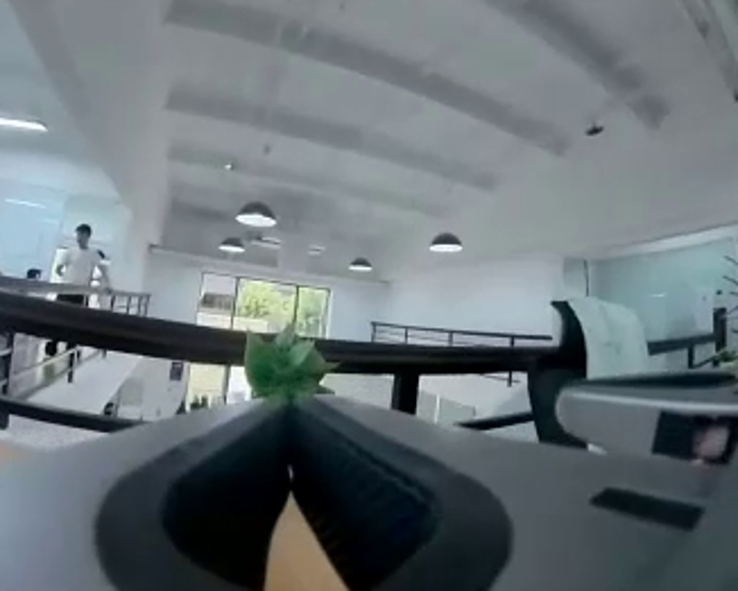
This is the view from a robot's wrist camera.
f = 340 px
Q: At what distance from the camera does the surface at (x=544, y=363) appear (meters)? Number only.
A: 0.86
Q: is the camera less than 1.2 meters away from the surface at (x=539, y=50)
Return a boolean.
A: false
Q: what's the real distance the surface at (x=539, y=50) to the surface at (x=449, y=41)
(in meters) Number only.
A: 0.95
Q: Tell me how far into the scene the surface at (x=449, y=41) sits, measured from the camera. (in meters) Number only.
A: 2.83
Q: What distance separates the surface at (x=462, y=189) from the camera (meters)? Number only.
A: 6.03
Q: At what distance from the camera does the surface at (x=202, y=87) appear (meters)? Number only.
A: 3.34
Q: Which of the surface at (x=449, y=73) and the surface at (x=220, y=41) is at the front, depth-wise?
A: surface at (x=220, y=41)
Q: How far is the surface at (x=449, y=73) away from the surface at (x=462, y=189) (meters)? Number only.
A: 2.84
